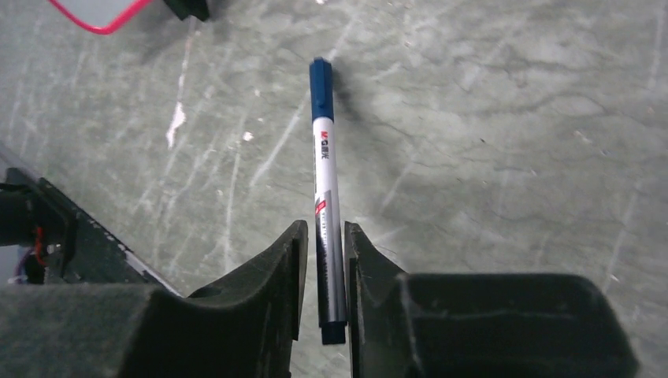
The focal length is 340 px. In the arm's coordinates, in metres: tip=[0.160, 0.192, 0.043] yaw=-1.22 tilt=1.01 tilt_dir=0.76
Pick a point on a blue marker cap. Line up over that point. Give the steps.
Blue marker cap: pixel (321, 66)
Spot straight below the gripper: (327, 230)
Gap right in the image: about -0.017 m
Gap up in the image: about 0.082 m
Image right, in the arm's axes = (cos(yaw), sin(yaw)) = (cos(-1.22), sin(-1.22)) = (0.344, -0.939)
Image up, in the arm's axes = (-sin(yaw), cos(yaw)) = (0.939, 0.344)
Move = gap right * image right + gap up * image up = -0.017 * (0.344, -0.939) + 0.082 * (0.939, 0.344) = (0.071, 0.044) m
Target = tip + move = (0.160, 0.192) + (0.071, 0.044) = (0.231, 0.236) m
Length of the move = sqrt(0.071^2 + 0.044^2) = 0.084 m
Lined up before moving (within 0.02 m)? 0.084 >= 0.02, so no
